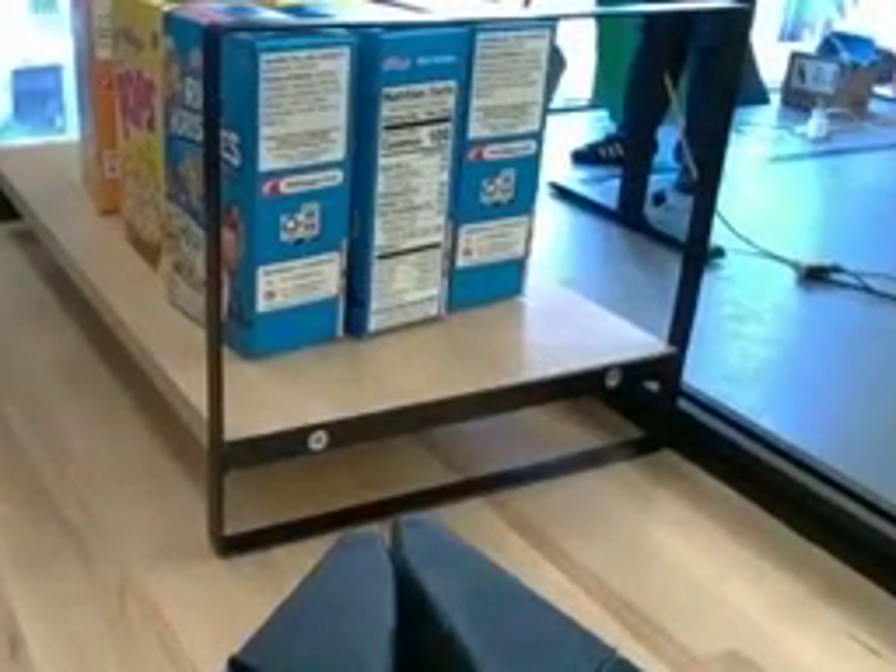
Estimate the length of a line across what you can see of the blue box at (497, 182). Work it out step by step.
Real size: about 11.6 cm
Endpoints: (484, 302), (515, 24)
Size in pixels = sqrt((515 - 484)^2 + (302 - 24)^2) = 280 px
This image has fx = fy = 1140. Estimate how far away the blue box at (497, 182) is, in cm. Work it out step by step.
Depth = focal length * real size / size in pixels = 1140 * 11.6 / 280 = 47.2 cm
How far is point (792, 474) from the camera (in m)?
0.428
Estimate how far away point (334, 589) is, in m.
0.088
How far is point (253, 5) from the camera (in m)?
0.438
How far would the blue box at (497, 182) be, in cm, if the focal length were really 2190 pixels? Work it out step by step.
Depth = focal length * real size / size in pixels = 2190 * 11.6 / 280 = 90.7 cm
